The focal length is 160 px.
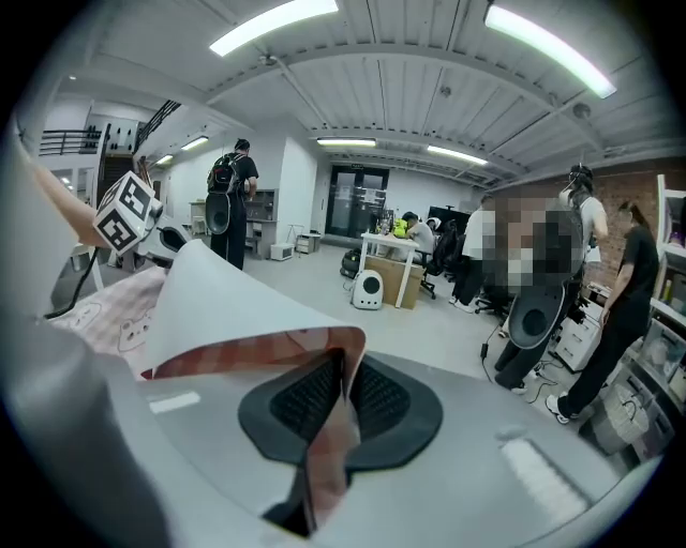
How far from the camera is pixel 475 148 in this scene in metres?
2.211

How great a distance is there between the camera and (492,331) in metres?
1.449

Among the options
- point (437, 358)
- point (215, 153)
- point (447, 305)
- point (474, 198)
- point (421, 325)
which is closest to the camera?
point (437, 358)

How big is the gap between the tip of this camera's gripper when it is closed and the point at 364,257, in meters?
1.643

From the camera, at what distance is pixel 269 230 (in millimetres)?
2775

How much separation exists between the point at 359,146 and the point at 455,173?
8.382ft

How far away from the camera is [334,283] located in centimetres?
226.4

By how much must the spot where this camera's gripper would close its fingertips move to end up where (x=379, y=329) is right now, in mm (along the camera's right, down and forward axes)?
(308, 498, 1303)

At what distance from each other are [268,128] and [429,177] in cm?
392.0

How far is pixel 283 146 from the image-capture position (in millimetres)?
2433

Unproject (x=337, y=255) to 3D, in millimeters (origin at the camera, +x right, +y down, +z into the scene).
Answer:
(-236, -329, 3807)

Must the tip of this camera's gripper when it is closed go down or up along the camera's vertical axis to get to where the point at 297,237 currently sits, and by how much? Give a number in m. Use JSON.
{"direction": "up", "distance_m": 0.795}

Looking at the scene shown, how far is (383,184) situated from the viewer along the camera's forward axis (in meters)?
4.120

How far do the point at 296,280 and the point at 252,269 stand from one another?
2.574 feet

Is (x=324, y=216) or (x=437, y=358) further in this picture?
(x=324, y=216)

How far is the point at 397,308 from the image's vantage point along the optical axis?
1.785 meters

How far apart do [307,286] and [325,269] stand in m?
0.756

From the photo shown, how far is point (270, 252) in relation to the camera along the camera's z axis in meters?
2.877

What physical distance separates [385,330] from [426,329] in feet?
1.454

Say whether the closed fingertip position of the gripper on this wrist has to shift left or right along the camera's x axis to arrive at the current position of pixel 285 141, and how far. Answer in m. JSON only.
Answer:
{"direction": "left", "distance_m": 1.120}

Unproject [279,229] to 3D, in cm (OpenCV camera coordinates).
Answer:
(-132.9, -77.6, 297.8)

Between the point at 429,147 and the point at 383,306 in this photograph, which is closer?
the point at 383,306

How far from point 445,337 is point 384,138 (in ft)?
11.455

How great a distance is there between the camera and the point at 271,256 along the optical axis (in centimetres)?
280.6

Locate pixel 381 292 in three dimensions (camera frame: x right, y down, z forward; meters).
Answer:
(0.353, 0.246, 1.643)

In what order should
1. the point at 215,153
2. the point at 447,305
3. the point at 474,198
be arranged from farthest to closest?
the point at 474,198 > the point at 215,153 > the point at 447,305

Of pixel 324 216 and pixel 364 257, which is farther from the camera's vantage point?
pixel 324 216
